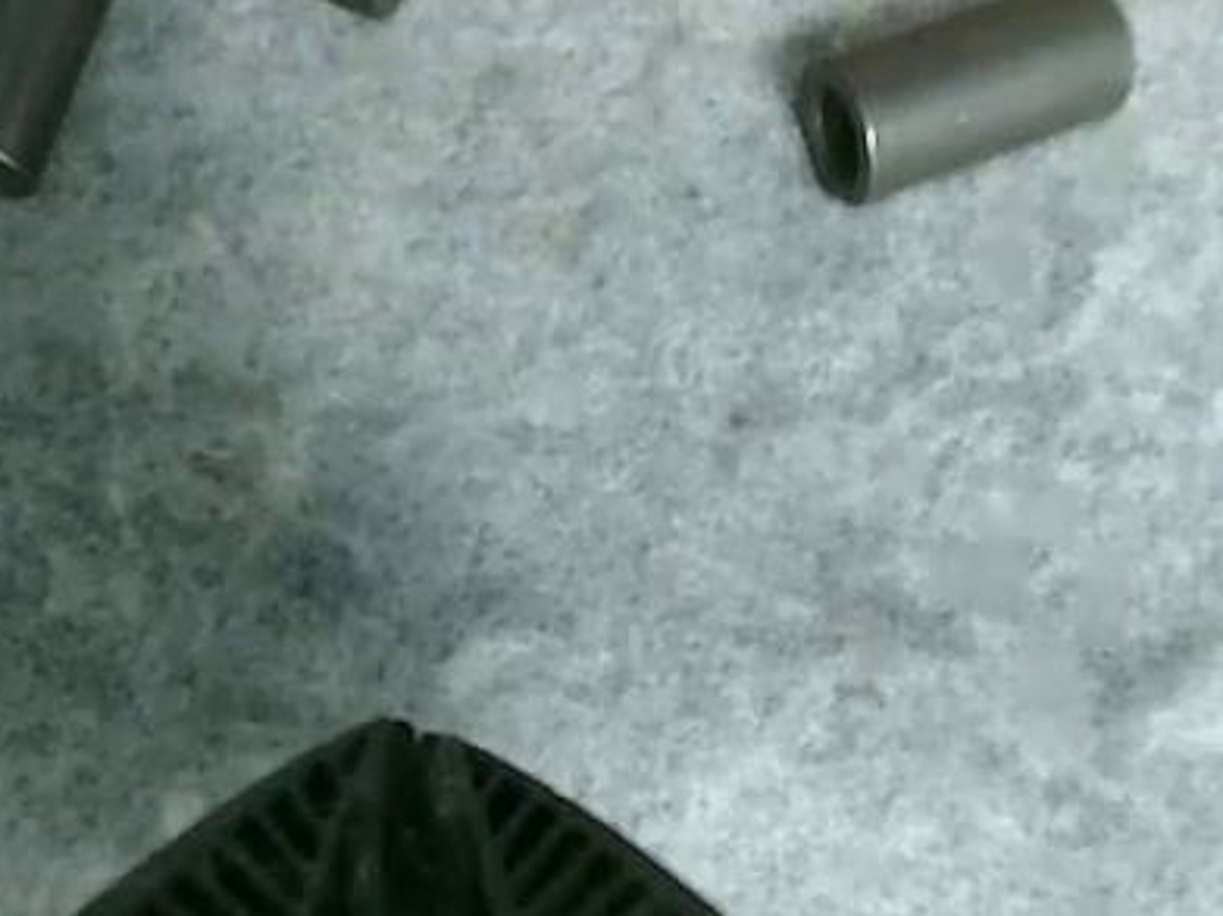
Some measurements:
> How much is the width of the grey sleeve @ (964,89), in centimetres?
1.8 centimetres.
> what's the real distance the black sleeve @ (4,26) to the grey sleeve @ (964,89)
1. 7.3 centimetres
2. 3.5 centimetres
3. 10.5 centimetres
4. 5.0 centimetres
3
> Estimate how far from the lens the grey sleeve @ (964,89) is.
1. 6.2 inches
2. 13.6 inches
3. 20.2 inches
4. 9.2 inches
1
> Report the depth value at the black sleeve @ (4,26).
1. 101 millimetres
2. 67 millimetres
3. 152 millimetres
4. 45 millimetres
3
